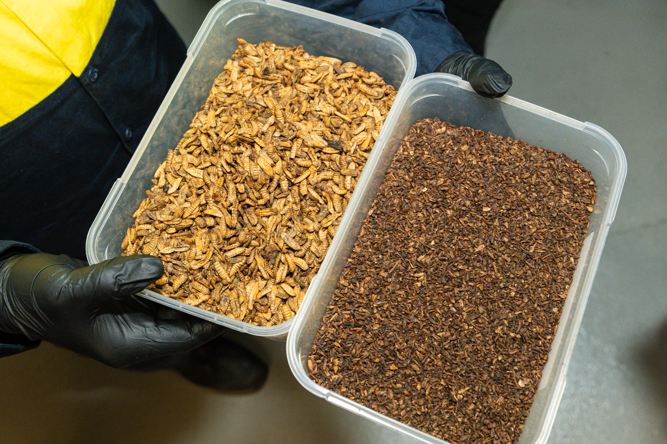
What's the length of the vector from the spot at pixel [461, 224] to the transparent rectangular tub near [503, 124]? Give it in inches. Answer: 4.3 inches.
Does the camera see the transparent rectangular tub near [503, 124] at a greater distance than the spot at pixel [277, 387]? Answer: No.
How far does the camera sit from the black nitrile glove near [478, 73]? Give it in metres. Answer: 0.498 metres.
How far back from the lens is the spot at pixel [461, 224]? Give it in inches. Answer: 19.7 inches.
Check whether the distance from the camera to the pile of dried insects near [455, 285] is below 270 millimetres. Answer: No.
